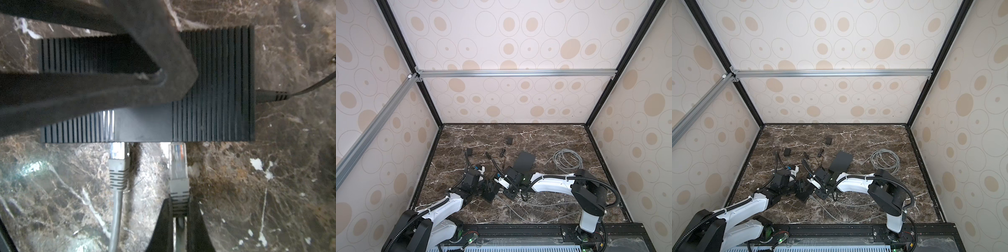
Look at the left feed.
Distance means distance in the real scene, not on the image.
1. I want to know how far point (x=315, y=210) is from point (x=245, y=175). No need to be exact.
6 centimetres
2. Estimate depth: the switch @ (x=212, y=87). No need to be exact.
8 centimetres
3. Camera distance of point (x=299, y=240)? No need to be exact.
10 centimetres
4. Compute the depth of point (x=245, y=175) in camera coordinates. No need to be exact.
11 centimetres
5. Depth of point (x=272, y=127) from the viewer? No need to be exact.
10 centimetres
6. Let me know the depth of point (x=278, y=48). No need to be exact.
10 centimetres
